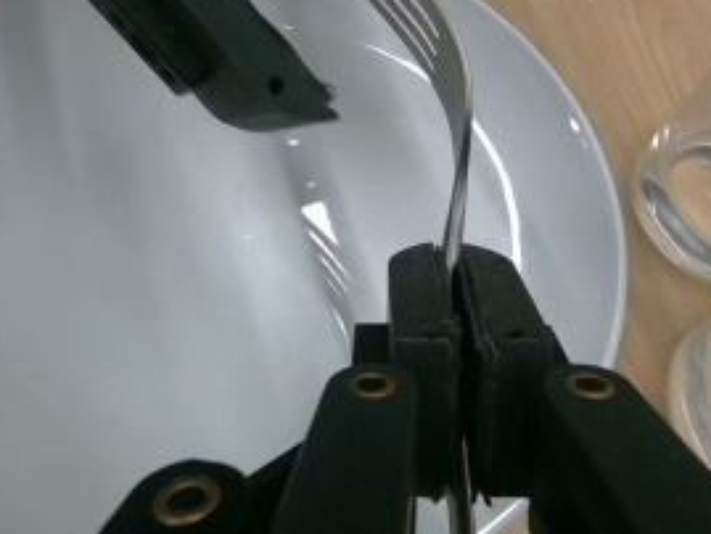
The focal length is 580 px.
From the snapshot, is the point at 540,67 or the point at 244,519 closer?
the point at 244,519

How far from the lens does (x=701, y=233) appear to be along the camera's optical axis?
6.80 inches

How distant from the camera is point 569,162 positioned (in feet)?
0.559

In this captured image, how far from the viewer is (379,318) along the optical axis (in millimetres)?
154

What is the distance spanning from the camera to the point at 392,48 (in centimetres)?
19.3

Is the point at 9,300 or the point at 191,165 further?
the point at 191,165

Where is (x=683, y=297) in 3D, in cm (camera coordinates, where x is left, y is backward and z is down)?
(-10.8, -18.2, 1.0)

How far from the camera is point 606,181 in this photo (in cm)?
16.5

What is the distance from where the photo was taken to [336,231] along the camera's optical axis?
165mm

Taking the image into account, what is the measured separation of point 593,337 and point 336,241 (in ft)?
0.241

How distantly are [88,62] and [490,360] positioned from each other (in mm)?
155

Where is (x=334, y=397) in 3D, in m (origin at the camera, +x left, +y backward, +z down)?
(0.002, -0.066, 0.015)

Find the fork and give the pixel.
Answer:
(455, 101)

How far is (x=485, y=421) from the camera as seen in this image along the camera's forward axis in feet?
0.240

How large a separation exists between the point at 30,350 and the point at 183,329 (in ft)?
0.112

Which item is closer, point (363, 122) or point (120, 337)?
point (120, 337)

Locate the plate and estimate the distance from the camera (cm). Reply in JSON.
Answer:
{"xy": [35, 268], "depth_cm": 14.9}

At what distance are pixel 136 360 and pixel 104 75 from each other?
0.086m

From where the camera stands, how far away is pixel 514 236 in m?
0.168
